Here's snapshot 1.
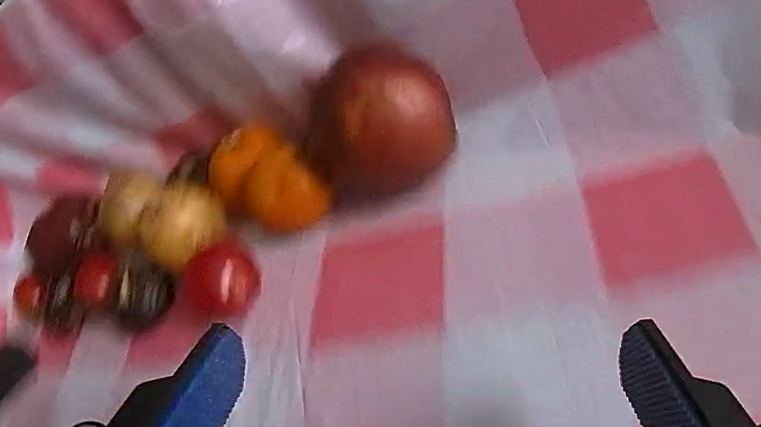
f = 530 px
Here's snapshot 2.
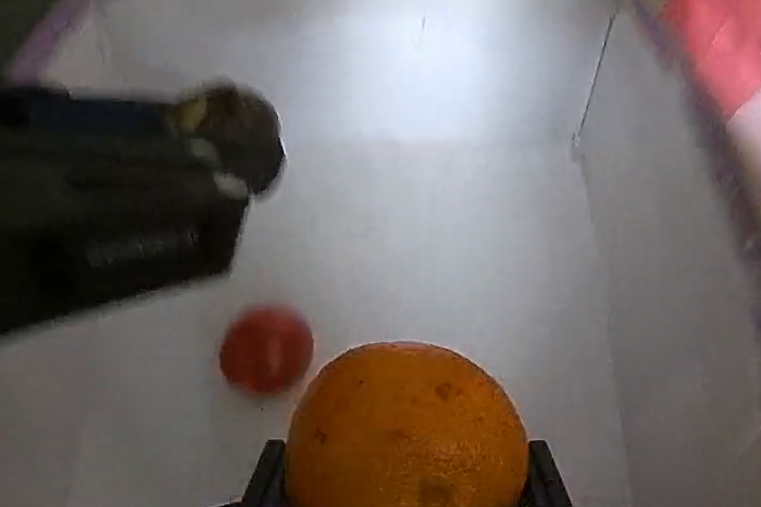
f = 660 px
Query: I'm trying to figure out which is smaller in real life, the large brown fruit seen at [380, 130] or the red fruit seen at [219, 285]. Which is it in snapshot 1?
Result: The red fruit.
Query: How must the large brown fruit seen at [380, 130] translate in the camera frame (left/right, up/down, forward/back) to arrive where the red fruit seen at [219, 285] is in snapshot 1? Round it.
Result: Left 7 centimeters, then down 6 centimeters, then forward 0 centimeters.
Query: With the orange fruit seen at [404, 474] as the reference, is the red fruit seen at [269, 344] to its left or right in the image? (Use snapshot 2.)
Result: Left.
